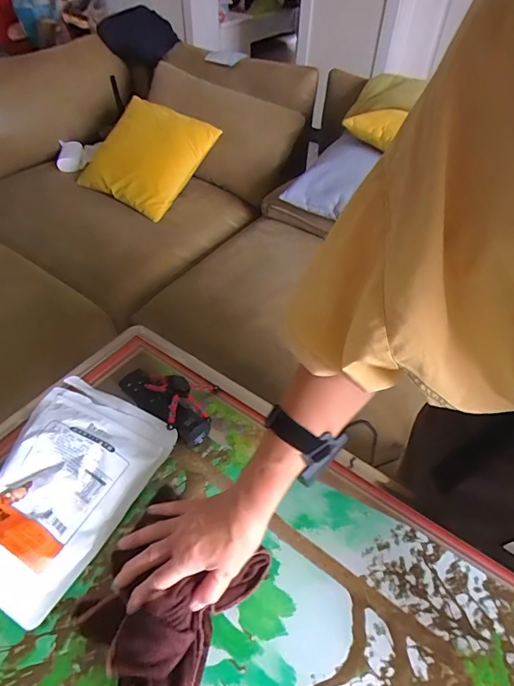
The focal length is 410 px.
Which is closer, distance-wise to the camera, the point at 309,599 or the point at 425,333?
the point at 425,333

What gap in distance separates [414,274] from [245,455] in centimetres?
36.3

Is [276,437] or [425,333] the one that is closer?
[425,333]

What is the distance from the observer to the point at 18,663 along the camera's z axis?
15.32 inches

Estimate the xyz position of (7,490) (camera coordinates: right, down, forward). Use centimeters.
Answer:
(-27.2, 16.1, 45.1)

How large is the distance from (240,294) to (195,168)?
0.80 meters

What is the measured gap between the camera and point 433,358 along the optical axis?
27.5 centimetres

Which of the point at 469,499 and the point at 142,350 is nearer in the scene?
the point at 469,499

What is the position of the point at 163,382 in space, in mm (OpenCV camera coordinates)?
(-127, 53, 557)

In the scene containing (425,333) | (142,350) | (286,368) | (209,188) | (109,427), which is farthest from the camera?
(209,188)

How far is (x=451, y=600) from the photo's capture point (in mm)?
430

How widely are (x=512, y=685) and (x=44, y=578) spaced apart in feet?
1.52

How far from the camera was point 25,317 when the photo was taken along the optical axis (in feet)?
3.98

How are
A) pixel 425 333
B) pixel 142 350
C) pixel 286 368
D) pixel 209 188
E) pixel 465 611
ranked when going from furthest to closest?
pixel 209 188
pixel 286 368
pixel 142 350
pixel 465 611
pixel 425 333

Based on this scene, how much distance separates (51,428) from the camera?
0.49 meters

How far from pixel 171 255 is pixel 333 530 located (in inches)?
49.39

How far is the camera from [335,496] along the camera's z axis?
49.9 centimetres

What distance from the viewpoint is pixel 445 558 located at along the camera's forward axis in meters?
0.46

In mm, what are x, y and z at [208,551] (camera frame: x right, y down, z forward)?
(-45, 195, 387)

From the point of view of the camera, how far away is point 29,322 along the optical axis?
4.025 feet

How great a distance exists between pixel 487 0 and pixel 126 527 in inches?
20.70

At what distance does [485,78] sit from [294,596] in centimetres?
46.0

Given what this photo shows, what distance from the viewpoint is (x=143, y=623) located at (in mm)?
380
